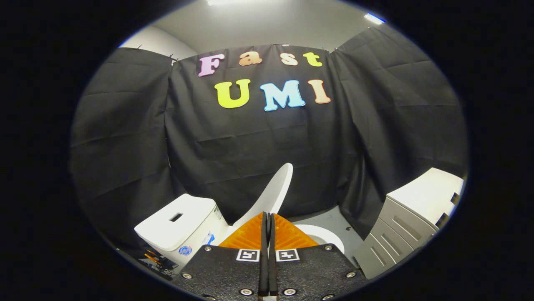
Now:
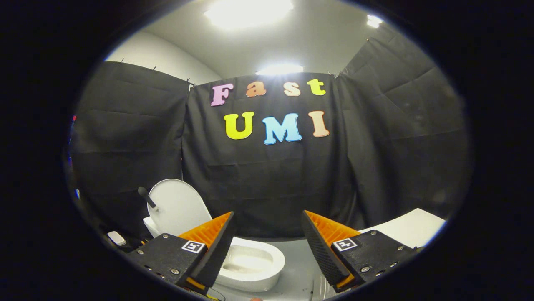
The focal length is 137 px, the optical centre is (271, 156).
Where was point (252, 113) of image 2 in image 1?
[247, 81]
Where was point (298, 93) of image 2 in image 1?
[295, 62]
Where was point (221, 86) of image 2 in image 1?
[210, 57]
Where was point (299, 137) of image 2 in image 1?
[303, 102]
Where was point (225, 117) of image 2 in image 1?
[216, 86]
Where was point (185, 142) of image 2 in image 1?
[169, 118]
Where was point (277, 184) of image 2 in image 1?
[283, 155]
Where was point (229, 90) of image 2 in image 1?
[220, 60]
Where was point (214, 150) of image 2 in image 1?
[205, 122]
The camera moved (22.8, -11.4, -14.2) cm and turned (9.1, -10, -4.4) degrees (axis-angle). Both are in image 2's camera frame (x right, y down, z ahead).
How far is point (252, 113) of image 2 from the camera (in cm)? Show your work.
Match in image 1: (247, 81)
Lens distortion: too large to triangulate
Depth: about 133.9 cm
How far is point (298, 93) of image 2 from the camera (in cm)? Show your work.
Match in image 1: (295, 62)
Lens distortion: too large to triangulate
Depth: about 132.1 cm
